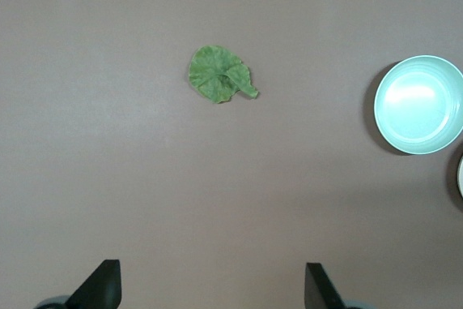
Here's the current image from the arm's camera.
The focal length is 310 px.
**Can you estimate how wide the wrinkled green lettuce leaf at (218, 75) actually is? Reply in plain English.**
Looks like 12.3 cm.

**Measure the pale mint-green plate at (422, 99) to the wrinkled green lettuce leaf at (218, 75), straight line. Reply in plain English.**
Close to 42.6 cm.

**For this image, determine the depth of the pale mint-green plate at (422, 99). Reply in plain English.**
Roughly 65.0 cm.

